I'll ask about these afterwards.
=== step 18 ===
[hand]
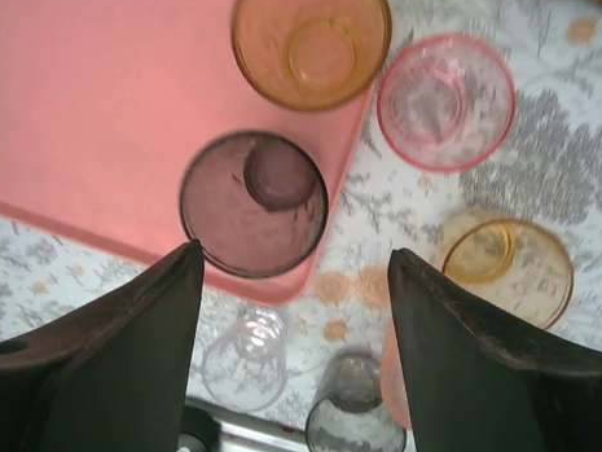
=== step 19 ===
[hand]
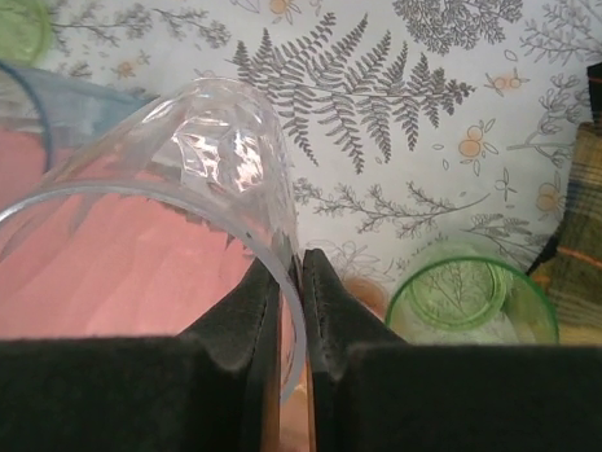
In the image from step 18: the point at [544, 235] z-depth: 13 inches
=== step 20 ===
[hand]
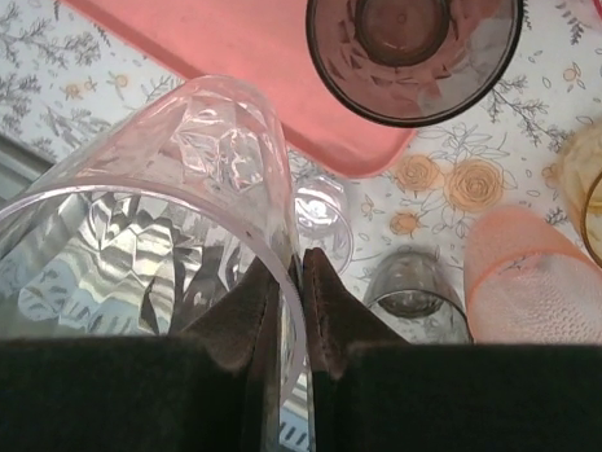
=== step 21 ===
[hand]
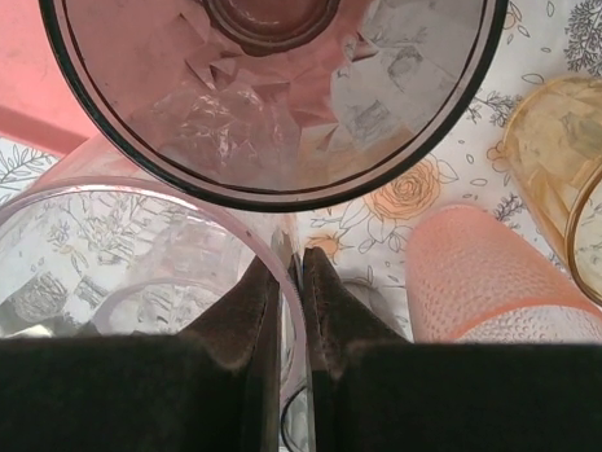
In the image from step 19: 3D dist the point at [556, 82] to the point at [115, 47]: 12 inches
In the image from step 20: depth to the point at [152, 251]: 7 inches
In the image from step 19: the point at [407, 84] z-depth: 13 inches
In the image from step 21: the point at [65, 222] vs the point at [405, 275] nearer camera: The point at [65, 222]
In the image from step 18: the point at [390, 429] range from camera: 16 inches
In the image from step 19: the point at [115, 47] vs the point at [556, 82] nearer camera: The point at [556, 82]
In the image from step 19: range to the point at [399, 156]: 13 inches
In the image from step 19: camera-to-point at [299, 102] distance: 13 inches
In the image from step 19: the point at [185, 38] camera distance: 14 inches
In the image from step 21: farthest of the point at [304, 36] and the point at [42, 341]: The point at [304, 36]
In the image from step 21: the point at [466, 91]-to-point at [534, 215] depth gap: 5 inches
